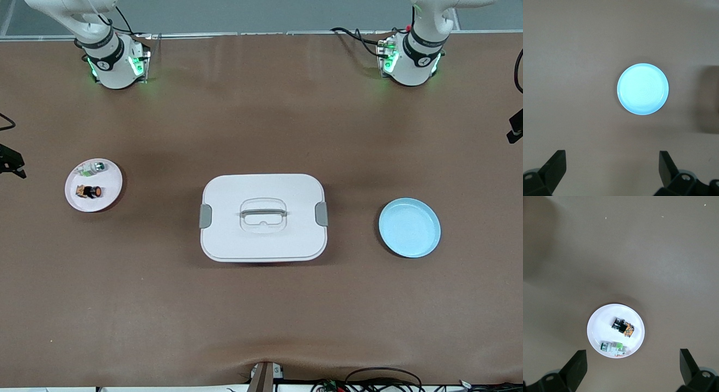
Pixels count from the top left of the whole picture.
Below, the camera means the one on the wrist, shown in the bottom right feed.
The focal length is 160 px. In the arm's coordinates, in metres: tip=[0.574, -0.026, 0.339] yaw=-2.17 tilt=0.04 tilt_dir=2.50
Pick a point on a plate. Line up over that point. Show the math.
Plate: pixel (599, 322)
Where the gripper would land: (639, 296)
Error right in the picture ≈ -0.128 m
Error up in the picture ≈ -0.081 m
Picture right, in the arm's axes = (cos(yaw), sin(yaw)) = (cos(-2.17), sin(-2.17)) = (-0.564, -0.826)
Picture up, in the arm's axes = (-sin(yaw), cos(yaw)) = (0.826, -0.564)
Move = error right × picture right + error up × picture up = -0.128 × (-0.564, -0.826) + (-0.081) × (0.826, -0.564) = (0.005, 0.151) m
New position = tip + move = (0.574, -0.026) + (0.005, 0.151) = (0.579, 0.125) m
Distance to move = √(0.005² + 0.151²) = 0.151 m
Lined up to begin with (within 0.02 m)? 0.151 ≥ 0.02, so no
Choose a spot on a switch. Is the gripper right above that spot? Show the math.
Switch: pixel (623, 326)
Where the gripper would land: (639, 296)
Error right in the picture ≈ -0.050 m
Error up in the picture ≈ -0.088 m
Picture right, in the arm's axes = (cos(yaw), sin(yaw)) = (cos(-2.17), sin(-2.17)) = (-0.564, -0.826)
Picture up, in the arm's axes = (-sin(yaw), cos(yaw)) = (0.826, -0.564)
Move = error right × picture right + error up × picture up = -0.050 × (-0.564, -0.826) + (-0.088) × (0.826, -0.564) = (-0.044, 0.091) m
New position = tip + move = (0.574, -0.026) + (-0.044, 0.091) = (0.530, 0.065) m
Distance to move = √((-0.044)² + 0.091²) = 0.101 m
Lined up (within 0.02 m)? 0.101 ≥ 0.02, so no
